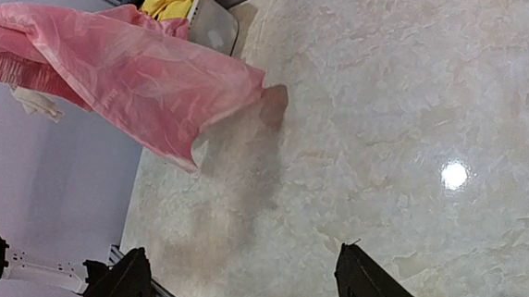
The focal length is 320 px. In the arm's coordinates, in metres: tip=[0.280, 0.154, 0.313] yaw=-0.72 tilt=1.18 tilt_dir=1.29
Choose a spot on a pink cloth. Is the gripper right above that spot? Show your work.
Pink cloth: pixel (159, 85)
Going straight down, the gripper lands at: (444, 247)
Offset right in the image ≈ -0.199 m
Offset up in the image ≈ 0.204 m
Image right, in the arm's axes = (cos(yaw), sin(yaw)) = (cos(-0.72), sin(-0.72)) = (0.752, -0.659)
Image up, in the arm's axes = (-sin(yaw), cos(yaw)) = (0.659, 0.752)
Move = offset right * image right + offset up * image up = -0.199 * (0.752, -0.659) + 0.204 * (0.659, 0.752) = (-0.015, 0.285) m
Target = tip + move = (0.280, 0.154) + (-0.015, 0.285) = (0.265, 0.439) m
Distance to move = sqrt((-0.015)^2 + 0.285^2) = 0.285 m
Lined up (within 0.02 m)? 0.285 >= 0.02, so no
